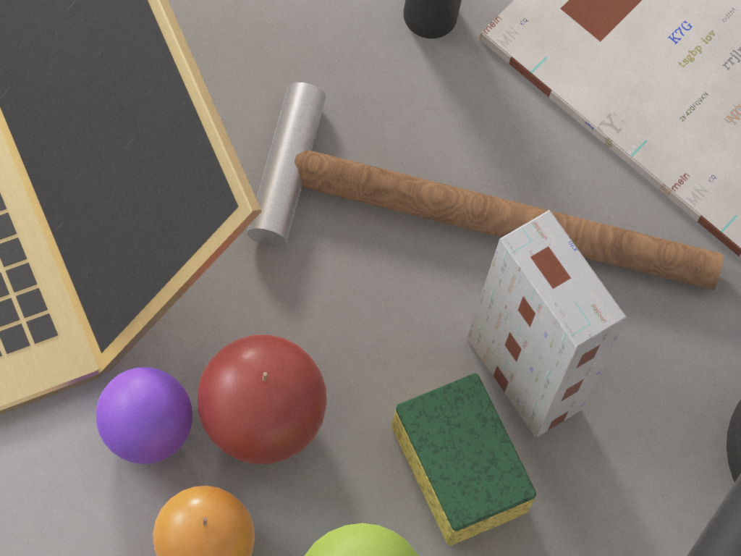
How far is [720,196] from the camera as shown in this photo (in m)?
1.69

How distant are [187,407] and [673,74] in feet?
1.38

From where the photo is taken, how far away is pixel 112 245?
1575 mm

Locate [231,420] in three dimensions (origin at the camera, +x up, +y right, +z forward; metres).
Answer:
(-0.088, -0.085, 1.544)

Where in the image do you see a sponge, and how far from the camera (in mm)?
[462, 459], 1573 mm

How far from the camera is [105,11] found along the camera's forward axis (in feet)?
5.09

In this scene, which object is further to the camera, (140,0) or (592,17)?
(592,17)

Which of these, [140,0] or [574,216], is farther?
[574,216]

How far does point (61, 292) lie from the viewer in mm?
1622

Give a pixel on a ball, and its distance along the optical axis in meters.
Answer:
(144, 415), 1.546 meters

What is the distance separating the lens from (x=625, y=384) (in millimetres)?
1642

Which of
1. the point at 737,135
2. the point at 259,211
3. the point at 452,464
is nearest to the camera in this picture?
the point at 259,211

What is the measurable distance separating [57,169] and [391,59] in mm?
253

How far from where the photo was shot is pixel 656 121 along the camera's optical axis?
170.4cm

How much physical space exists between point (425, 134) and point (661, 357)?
22.0 cm

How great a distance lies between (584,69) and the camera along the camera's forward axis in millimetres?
1715

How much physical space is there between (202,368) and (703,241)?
13.71 inches

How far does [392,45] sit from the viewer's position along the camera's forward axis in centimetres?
172.1

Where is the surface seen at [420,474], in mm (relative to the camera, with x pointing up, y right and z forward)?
(-124, 32, 1587)
